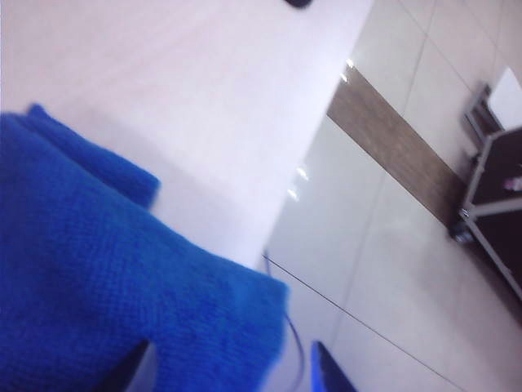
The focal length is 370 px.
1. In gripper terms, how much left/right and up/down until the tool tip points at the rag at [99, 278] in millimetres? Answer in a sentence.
Move 42 mm left and 3 mm up to align with the rag at [99, 278].
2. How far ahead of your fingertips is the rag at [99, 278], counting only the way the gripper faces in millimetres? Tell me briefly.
21 mm more.
